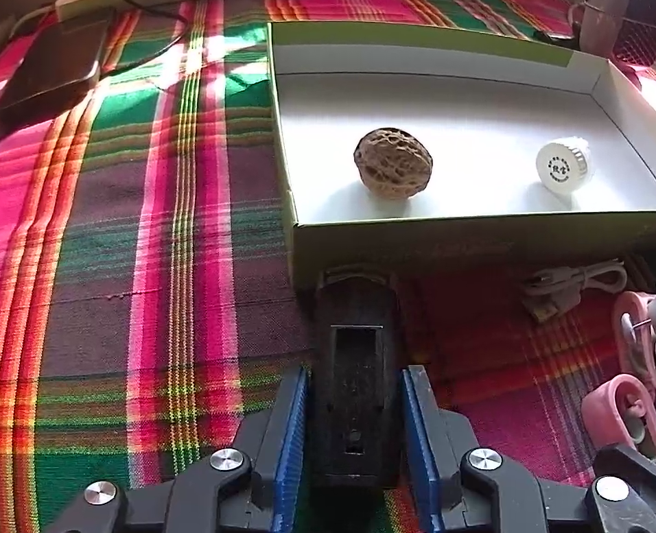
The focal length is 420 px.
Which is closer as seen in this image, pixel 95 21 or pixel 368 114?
pixel 368 114

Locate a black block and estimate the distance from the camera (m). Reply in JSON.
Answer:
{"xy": [355, 354], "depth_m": 0.114}

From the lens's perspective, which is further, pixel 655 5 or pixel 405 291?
pixel 655 5

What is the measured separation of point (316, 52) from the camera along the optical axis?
0.22 meters

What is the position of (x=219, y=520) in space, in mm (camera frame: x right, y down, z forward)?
(-20, 45, 64)

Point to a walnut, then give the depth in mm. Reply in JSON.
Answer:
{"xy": [392, 164], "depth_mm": 156}

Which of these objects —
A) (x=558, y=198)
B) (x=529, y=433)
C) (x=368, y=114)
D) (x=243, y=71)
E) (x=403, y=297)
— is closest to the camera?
(x=529, y=433)

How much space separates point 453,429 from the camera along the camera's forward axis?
0.09 m

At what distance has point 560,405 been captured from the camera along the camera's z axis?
0.13 m

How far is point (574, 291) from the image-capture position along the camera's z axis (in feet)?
0.49

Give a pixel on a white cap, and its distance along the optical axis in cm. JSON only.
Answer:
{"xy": [559, 166], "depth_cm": 17.7}

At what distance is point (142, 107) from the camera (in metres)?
0.21

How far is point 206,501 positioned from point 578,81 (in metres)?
0.33

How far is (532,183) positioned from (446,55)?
9.8 cm

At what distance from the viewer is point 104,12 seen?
0.917 feet

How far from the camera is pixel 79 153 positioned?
184mm

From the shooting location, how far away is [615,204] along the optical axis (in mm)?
191

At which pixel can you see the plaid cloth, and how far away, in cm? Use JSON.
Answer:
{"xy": [113, 286], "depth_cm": 14.5}

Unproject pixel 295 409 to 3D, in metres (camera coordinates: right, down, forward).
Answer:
(-0.008, 0.035, 0.100)

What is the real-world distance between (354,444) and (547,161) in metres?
0.16

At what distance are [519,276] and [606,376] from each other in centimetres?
5.5
